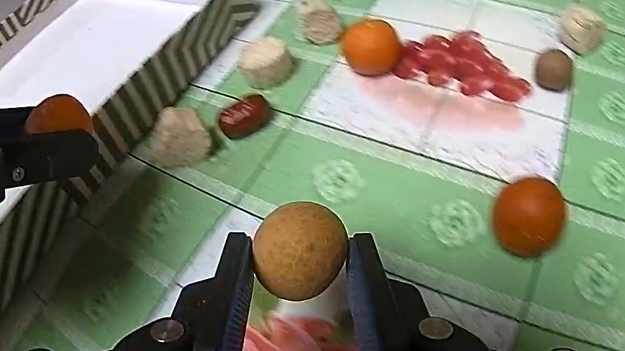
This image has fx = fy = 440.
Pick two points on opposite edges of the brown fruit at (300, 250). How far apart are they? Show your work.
Real span ≈ 2.7 cm
Edges: (300, 201), (300, 302)
Apparent span = 302 − 201 = 101 px
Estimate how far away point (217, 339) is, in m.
0.073
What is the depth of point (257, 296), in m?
0.169
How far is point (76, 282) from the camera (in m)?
0.187
